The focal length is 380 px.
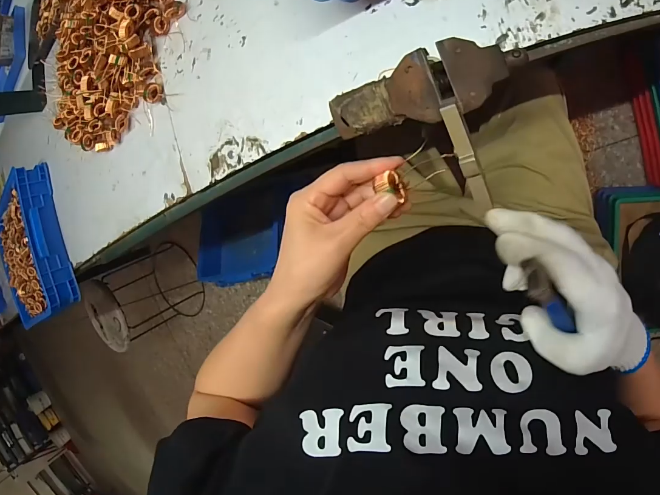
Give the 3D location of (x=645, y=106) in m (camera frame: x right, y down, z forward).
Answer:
(0.742, -0.330, 0.606)

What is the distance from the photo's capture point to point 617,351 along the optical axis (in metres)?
0.196

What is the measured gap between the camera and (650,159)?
67.1cm

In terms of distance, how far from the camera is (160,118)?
452 mm

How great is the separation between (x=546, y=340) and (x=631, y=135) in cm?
91.1

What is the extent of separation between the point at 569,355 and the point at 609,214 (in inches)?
28.04

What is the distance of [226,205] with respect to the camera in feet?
4.011

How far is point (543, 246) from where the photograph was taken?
0.631 feet

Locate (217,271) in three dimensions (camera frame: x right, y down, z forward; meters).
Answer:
(-0.363, 0.081, 1.168)

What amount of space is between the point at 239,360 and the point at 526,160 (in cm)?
41.5

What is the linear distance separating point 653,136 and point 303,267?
896 millimetres

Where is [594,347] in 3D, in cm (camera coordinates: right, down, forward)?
(17.0, 7.3, 19.6)

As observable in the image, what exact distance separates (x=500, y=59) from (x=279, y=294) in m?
0.237

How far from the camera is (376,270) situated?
1.620ft

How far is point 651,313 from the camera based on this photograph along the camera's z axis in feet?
2.216

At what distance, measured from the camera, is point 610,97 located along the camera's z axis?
0.792m

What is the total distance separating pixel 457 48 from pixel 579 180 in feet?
1.081

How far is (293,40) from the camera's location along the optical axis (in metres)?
0.344
